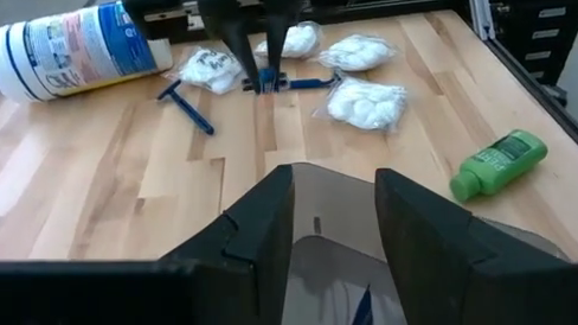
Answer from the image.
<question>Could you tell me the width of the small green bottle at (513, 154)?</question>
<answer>Maybe 35 mm.</answer>
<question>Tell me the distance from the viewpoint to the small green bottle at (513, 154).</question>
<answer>Maybe 348 mm.</answer>
